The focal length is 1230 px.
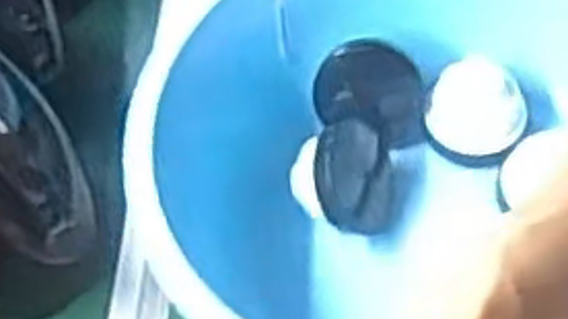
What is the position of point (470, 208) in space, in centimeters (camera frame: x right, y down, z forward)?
(12.8, 3.4, 84.0)

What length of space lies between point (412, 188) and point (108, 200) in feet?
0.71

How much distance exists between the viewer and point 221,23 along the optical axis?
2.695 feet

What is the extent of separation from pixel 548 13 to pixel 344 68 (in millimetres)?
157

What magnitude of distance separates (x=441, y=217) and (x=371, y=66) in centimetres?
12.1

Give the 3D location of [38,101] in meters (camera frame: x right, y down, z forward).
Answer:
(-0.157, -0.037, 0.804)

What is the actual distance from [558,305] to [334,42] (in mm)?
484

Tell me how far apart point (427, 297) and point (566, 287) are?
42.8 centimetres

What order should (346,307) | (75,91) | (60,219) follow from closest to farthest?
1. (60,219)
2. (346,307)
3. (75,91)

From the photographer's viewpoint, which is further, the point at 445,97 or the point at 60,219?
the point at 445,97

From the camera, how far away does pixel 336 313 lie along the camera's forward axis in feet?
2.68

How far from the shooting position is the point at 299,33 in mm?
852

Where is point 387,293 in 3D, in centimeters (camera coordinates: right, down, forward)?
(7.0, 9.0, 82.6)

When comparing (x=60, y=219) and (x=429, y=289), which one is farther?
(x=429, y=289)

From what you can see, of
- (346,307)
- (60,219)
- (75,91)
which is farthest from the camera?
(75,91)

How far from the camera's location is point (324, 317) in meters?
0.81

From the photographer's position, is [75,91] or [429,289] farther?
[75,91]

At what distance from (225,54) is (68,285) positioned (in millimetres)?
192

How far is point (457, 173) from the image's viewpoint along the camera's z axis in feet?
2.81

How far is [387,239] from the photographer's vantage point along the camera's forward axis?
834mm

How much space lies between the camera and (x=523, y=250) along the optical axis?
0.40m

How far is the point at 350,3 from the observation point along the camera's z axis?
2.791 ft

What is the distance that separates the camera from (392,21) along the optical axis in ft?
2.84
